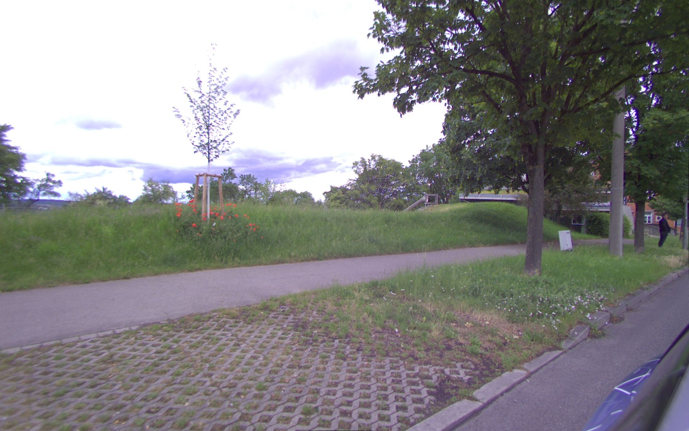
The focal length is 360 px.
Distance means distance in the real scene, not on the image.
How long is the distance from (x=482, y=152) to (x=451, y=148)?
11.6 ft

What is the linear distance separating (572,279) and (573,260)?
7.53 ft

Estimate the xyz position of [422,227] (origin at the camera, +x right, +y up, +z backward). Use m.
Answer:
(3.58, -0.66, -15.51)

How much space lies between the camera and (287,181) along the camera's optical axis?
2432 inches

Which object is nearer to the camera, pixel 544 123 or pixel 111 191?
pixel 544 123

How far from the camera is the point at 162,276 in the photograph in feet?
22.5

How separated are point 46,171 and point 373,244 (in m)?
36.3

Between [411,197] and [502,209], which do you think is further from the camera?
[411,197]

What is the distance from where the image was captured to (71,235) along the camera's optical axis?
25.7 ft

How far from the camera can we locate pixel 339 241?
36.0 feet

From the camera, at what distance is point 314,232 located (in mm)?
11193

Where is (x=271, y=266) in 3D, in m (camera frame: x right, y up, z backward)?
(-1.61, -1.23, -8.35)

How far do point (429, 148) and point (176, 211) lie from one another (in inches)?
2766

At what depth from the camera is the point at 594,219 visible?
2778 cm

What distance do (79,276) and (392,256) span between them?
297 inches

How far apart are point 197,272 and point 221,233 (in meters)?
1.84

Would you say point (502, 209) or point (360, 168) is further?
point (360, 168)

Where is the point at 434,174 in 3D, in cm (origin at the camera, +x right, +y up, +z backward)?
(1847, 702, -6987)

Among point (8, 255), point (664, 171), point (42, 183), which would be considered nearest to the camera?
point (8, 255)

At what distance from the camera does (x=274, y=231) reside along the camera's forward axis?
33.4 ft

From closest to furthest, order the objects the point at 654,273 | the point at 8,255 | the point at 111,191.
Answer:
1. the point at 8,255
2. the point at 654,273
3. the point at 111,191

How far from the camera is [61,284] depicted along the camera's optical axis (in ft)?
19.8

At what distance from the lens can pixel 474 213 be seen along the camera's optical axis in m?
21.1
